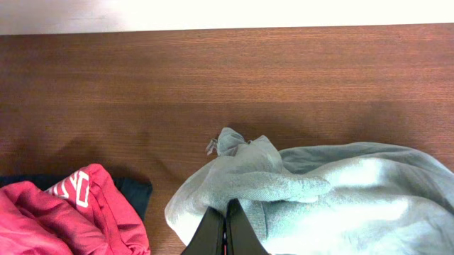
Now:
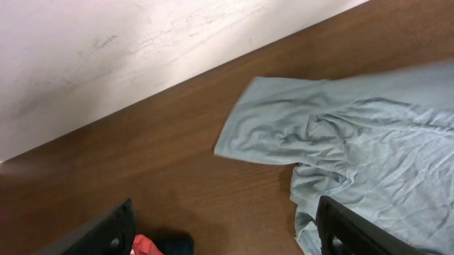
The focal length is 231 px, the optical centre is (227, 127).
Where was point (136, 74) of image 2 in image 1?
out of view
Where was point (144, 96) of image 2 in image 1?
[145, 27]
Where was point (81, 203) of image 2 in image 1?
[30, 115]
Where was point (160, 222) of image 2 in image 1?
[121, 160]
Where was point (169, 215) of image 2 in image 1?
[133, 156]
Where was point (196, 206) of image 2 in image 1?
[166, 156]
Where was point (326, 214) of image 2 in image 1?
on the gripper
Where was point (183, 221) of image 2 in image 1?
[147, 166]
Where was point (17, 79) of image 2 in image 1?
out of view
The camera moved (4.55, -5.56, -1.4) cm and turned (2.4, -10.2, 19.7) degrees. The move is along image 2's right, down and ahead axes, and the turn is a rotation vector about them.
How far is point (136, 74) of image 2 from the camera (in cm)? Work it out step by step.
Same point in image 1: out of view, so can't triangulate
Depth by eye ≈ 40.1 cm
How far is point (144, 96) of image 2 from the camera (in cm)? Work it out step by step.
Same point in image 1: (145, 27)
Lens distortion: small
With the camera's turn undone = (145, 27) rotated by (-2.4, 10.2, -19.7) degrees = (164, 68)
Shift in y = 68 − 96 = -28 px
Pixels from centre = 68 − 127 = -59 px
Depth = (focal length × move down − pixels from centre × move ahead) / shift = (231 × (-5.56) − (-59) × (-1.4)) / (-28) = (-1284.36 − 82.6) / (-28) = -1366.96 / (-28) = 48.8 cm
